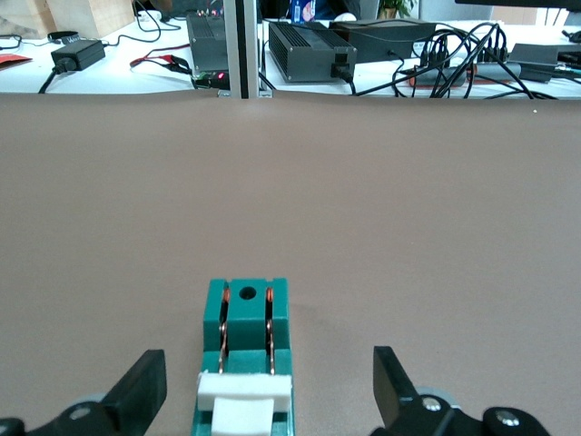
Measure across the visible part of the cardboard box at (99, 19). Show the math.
True span ≈ 19.6 cm
Edges: (54, 19), (133, 19)
Span in the image = 133 - 54 = 79 px
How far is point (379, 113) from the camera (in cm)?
48.9
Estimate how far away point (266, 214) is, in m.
0.30
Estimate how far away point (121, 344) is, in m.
0.20
